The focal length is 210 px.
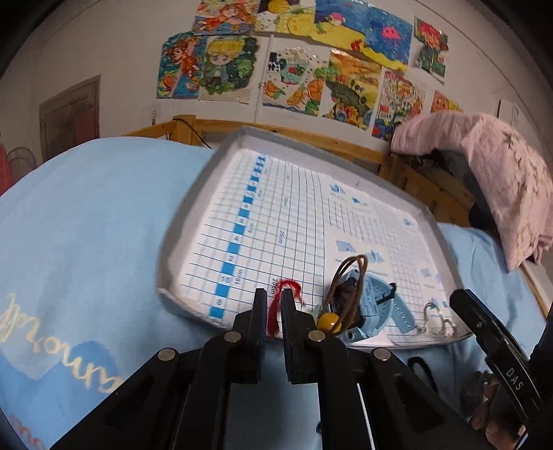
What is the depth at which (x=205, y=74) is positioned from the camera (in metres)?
0.74

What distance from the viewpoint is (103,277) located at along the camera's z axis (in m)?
0.12

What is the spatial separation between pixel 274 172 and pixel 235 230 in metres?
0.11

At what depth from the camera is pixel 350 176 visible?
308 millimetres

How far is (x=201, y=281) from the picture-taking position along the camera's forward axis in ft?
0.51

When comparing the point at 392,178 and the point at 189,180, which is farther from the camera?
the point at 392,178

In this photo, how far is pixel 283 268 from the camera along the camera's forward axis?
7.10 inches

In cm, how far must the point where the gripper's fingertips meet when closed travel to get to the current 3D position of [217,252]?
6.8

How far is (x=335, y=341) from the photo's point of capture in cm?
7.0

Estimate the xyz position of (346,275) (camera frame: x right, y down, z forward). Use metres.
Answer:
(0.056, 0.026, 0.157)

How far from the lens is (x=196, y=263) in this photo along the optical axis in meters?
0.16

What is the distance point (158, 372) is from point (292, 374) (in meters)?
0.04

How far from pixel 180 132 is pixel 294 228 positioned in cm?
90.7

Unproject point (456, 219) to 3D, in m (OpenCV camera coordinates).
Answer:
(0.619, -0.072, 0.520)

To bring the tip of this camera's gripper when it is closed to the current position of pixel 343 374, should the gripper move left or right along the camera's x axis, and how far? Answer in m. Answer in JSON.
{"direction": "right", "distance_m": 0.022}

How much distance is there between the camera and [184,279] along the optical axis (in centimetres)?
15.1

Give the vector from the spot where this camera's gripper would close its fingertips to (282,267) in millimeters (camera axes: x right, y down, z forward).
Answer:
(8, -12, 50)

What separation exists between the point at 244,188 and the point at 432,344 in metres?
0.26

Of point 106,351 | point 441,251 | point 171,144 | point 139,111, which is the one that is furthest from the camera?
point 139,111

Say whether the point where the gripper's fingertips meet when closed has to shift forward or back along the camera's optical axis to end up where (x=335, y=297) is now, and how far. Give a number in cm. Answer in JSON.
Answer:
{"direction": "forward", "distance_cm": 2.7}

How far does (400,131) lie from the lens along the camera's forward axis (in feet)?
2.42

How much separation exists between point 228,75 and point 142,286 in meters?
1.01

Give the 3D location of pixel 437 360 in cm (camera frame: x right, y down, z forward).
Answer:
(18.4, 13.4, 15.6)

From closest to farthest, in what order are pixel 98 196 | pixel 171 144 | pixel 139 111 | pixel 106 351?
pixel 106 351 < pixel 98 196 < pixel 171 144 < pixel 139 111

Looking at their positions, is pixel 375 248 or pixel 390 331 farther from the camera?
pixel 375 248

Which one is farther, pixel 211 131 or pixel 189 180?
pixel 211 131

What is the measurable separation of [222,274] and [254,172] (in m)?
0.14
